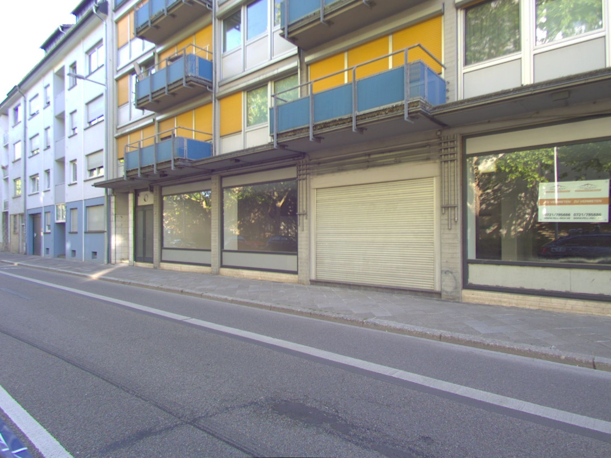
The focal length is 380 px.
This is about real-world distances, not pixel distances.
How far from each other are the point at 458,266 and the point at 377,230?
2.06 meters

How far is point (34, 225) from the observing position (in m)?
27.9

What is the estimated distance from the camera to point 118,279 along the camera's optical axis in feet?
42.7

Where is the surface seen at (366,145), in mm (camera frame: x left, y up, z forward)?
(-1493, 1972, 9340)

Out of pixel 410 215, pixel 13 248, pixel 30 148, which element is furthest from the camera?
pixel 13 248

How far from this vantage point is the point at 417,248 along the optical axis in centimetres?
857

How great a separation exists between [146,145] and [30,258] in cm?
1628

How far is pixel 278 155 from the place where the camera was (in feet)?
35.5

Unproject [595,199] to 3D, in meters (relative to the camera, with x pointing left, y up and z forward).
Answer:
(-4.90, 0.49, 6.64)

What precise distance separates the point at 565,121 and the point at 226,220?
32.2 ft

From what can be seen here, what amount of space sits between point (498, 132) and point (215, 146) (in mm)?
8826

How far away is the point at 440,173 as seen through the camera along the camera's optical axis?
8244 mm

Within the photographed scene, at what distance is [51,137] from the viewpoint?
954 inches

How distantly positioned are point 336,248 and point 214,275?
16.8 ft

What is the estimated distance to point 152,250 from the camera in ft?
52.9

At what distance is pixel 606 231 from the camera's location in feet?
57.7

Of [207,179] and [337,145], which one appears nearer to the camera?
[337,145]

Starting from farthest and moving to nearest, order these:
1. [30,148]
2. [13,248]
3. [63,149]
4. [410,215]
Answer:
[13,248] → [30,148] → [63,149] → [410,215]

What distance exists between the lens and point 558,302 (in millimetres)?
6909

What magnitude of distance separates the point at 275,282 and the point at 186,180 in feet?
18.8

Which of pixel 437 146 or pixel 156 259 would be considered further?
pixel 156 259

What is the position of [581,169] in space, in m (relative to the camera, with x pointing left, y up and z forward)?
(-8.64, 1.81, 12.26)

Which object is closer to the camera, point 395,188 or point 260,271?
point 395,188
